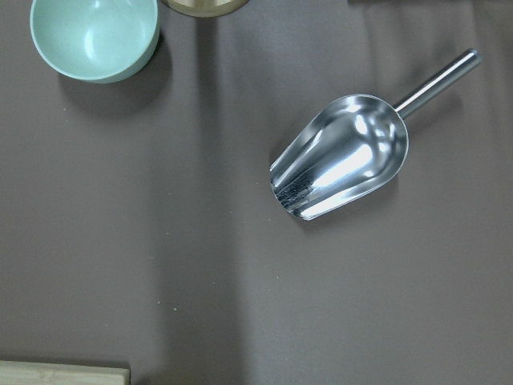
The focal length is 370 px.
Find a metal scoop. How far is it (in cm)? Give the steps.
Pixel: (351, 148)
Endpoints: (347, 96), (406, 154)
Apparent size = √((406 - 347)² + (154 - 96)²) = 83 px
Actual size ≈ 8.3 cm
Depth = focal length × actual size / apparent size = 370 × 8.3 / 83 = 37.0 cm
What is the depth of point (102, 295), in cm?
41.5
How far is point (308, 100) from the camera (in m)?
0.417
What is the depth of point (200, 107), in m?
0.423
